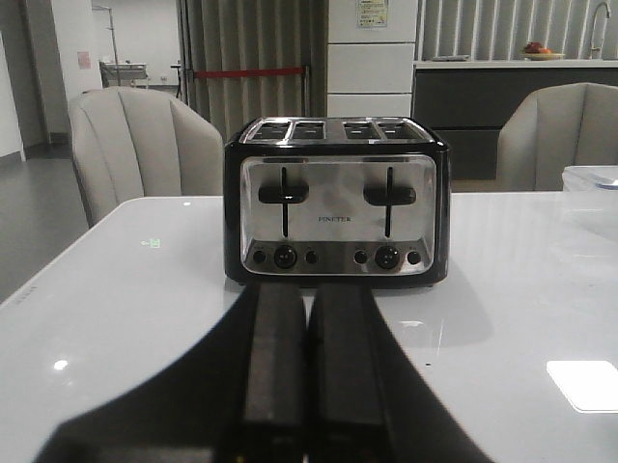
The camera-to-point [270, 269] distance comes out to 21.3 in.
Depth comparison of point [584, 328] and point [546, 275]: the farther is point [546, 275].
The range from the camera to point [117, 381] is 16.2 in.
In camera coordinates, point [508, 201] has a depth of 35.3 in.
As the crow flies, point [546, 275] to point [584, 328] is 4.8 in.
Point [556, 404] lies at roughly 14.9 in from the camera.
